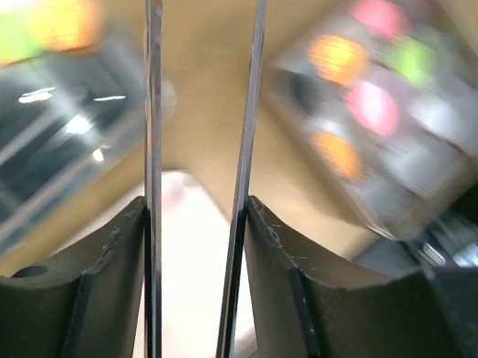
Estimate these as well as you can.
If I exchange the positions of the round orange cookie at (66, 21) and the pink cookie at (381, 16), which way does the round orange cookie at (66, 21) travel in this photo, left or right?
right
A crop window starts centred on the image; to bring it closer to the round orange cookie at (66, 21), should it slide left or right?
left
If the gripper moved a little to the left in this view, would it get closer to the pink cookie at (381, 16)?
no
